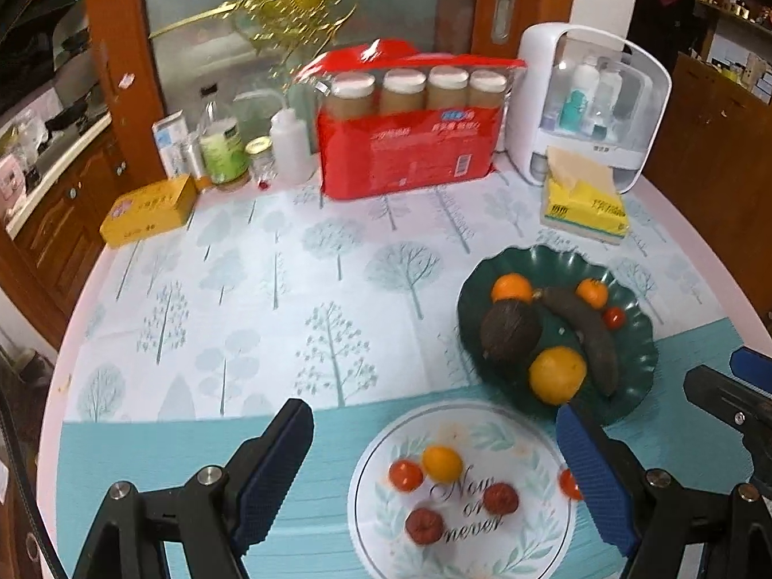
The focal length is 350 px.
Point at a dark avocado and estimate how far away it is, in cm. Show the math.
Pixel: (510, 327)
Endpoints: (511, 299), (511, 362)
Size in pixels = 362 - 299 = 63 px
Real size: about 5.9 cm
Depth = focal length * real size / size in pixels = 350 * 5.9 / 63 = 32.8 cm
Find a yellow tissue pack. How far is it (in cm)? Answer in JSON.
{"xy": [583, 202], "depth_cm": 46.5}
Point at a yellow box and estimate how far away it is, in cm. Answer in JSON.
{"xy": [150, 210], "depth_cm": 42.4}
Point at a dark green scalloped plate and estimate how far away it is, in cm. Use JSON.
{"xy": [545, 267], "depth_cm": 43.0}
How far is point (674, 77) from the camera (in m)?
1.38
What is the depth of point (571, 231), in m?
0.50
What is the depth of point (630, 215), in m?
0.56
